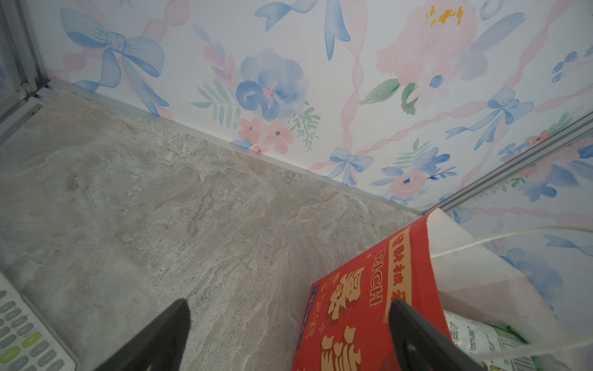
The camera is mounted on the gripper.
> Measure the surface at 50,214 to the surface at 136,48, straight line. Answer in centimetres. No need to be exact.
28
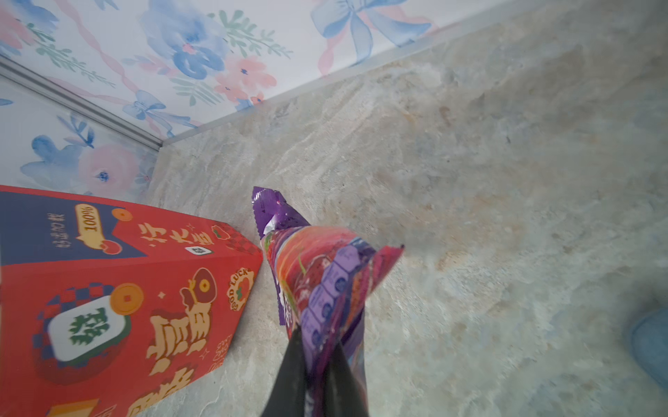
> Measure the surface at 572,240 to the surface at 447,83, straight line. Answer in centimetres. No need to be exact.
21
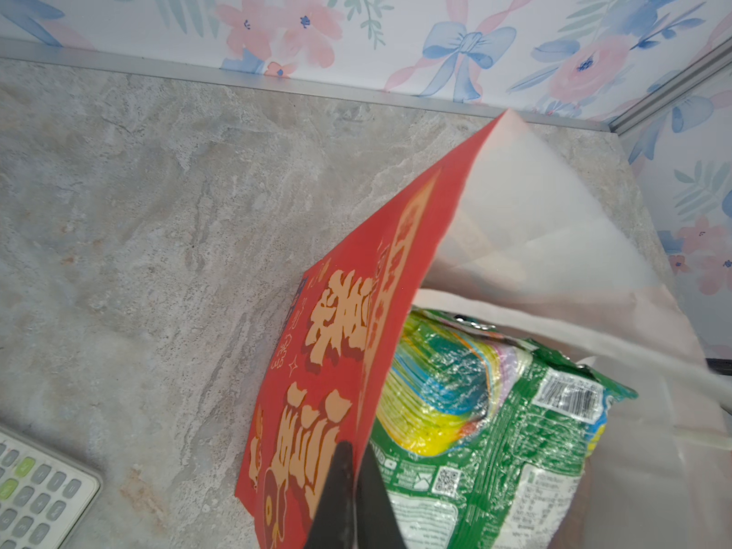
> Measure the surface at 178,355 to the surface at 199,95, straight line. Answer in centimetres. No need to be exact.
28
